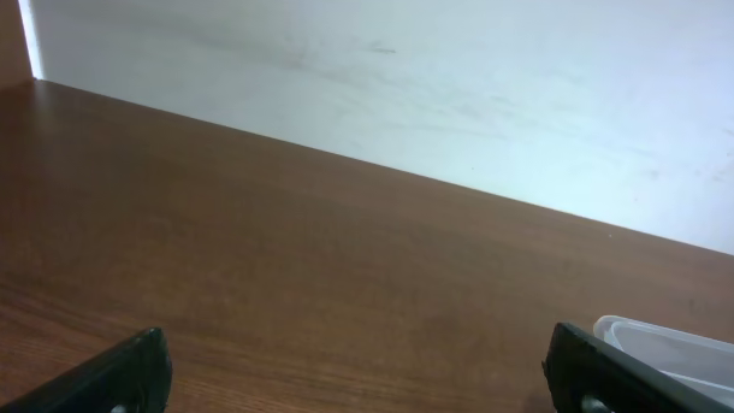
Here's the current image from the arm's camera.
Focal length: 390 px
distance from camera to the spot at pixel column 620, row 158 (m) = 0.596
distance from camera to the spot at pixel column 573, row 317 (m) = 0.411
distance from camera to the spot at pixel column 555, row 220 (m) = 0.606
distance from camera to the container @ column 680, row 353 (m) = 0.258
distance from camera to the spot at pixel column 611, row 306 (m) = 0.443
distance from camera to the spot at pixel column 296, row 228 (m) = 0.430
